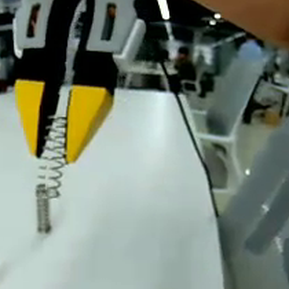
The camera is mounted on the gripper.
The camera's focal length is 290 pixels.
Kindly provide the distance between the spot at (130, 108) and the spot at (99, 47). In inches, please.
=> 37in.
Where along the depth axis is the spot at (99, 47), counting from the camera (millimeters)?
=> 162mm.
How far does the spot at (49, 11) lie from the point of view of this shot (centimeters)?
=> 16cm.
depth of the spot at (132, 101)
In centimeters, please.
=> 126cm.
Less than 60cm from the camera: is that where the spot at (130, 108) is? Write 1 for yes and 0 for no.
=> 0
